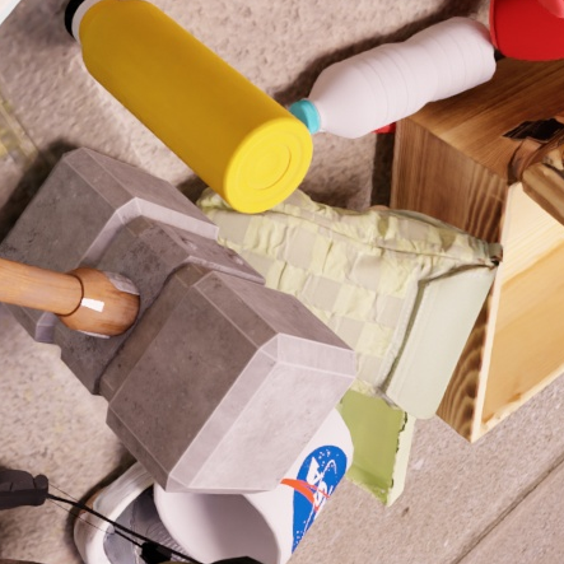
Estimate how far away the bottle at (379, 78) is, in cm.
67.6
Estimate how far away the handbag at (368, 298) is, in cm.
67.8
